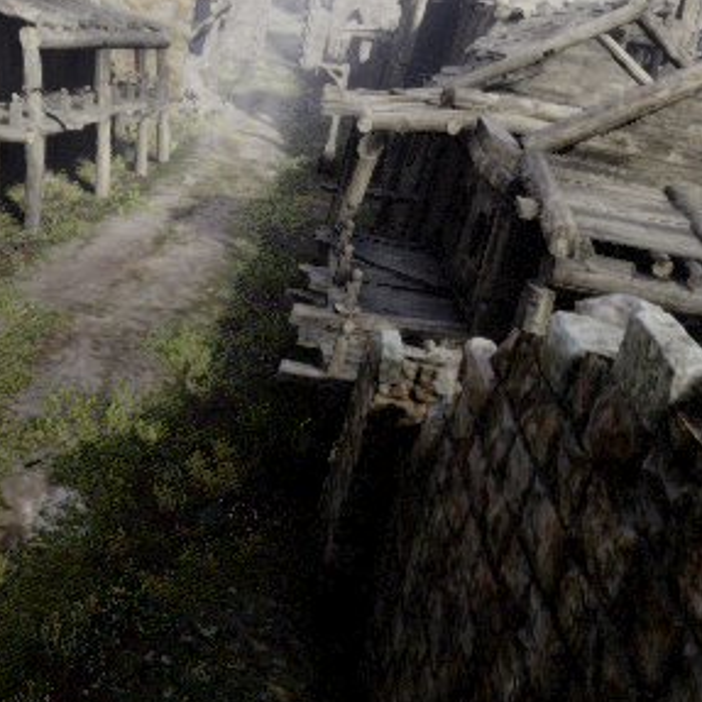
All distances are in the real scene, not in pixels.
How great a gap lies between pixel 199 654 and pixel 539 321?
587 cm

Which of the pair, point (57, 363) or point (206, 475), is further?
point (57, 363)

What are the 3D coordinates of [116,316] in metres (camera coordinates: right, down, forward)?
(-4.72, -0.73, 15.35)

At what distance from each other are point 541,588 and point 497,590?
629 millimetres

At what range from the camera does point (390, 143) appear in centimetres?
3114

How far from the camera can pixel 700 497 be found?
3072 millimetres

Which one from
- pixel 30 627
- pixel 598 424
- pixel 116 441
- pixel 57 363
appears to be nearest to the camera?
pixel 598 424

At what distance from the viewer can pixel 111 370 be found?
43.5 feet

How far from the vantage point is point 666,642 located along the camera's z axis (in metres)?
3.17

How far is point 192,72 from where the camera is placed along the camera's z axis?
140 feet

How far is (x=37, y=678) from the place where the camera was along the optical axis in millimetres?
7671

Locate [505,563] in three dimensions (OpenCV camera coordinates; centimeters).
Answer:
(89, 122, 487)

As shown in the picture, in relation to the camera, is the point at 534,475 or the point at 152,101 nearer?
the point at 534,475

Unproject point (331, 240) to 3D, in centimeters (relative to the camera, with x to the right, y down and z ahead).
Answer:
(-45, -239, 1639)

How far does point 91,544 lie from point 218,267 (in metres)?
11.1

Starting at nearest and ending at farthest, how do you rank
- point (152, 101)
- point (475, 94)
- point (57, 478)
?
point (57, 478), point (475, 94), point (152, 101)

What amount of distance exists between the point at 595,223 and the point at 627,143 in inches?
93.4

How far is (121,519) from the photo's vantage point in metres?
10.0

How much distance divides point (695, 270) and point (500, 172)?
3727 millimetres

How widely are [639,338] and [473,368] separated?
2301mm

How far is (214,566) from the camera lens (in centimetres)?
960

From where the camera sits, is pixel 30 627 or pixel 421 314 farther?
pixel 421 314

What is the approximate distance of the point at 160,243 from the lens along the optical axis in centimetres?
2022
